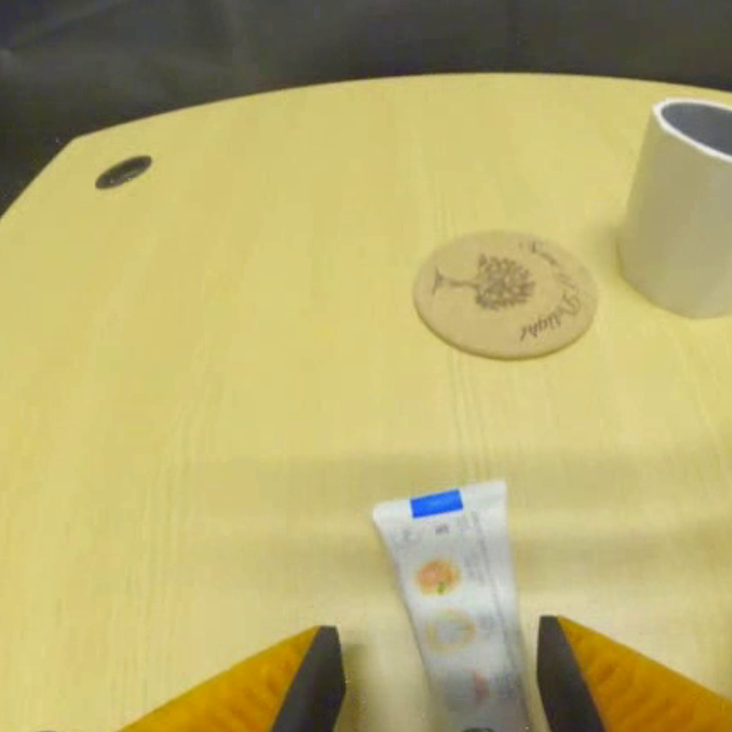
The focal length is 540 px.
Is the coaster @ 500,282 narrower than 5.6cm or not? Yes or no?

no

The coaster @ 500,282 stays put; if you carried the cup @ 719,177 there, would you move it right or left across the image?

left

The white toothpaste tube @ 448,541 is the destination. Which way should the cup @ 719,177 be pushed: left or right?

left

